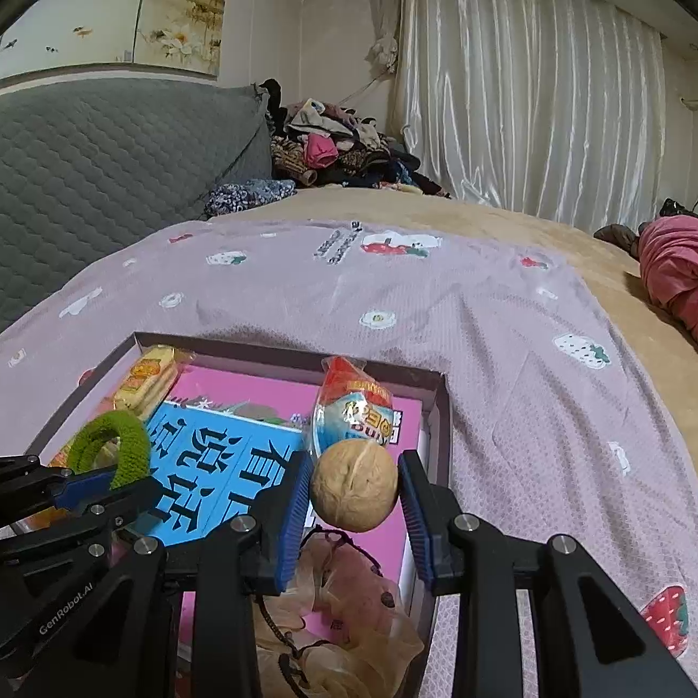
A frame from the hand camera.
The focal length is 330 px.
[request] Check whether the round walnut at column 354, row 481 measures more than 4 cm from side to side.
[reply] No
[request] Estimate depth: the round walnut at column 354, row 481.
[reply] 0.104 m
